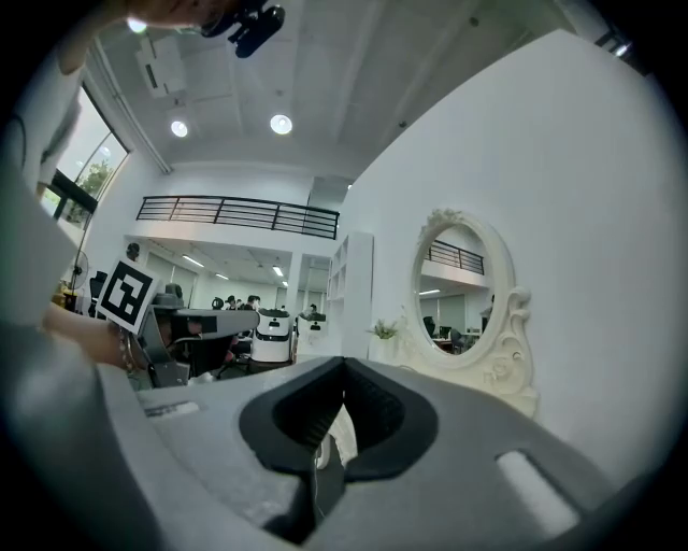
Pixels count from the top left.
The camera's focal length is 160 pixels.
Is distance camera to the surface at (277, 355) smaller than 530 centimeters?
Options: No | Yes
Yes

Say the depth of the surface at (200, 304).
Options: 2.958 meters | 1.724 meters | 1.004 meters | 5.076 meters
5.076 meters

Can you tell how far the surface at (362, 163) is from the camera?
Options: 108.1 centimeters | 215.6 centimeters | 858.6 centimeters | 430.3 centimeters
430.3 centimeters

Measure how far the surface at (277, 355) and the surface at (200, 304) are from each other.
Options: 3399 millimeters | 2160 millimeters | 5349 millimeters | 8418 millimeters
5349 millimeters

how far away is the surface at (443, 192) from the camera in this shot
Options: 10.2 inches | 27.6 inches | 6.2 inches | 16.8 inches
27.6 inches

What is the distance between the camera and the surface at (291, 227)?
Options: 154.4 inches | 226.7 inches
154.4 inches

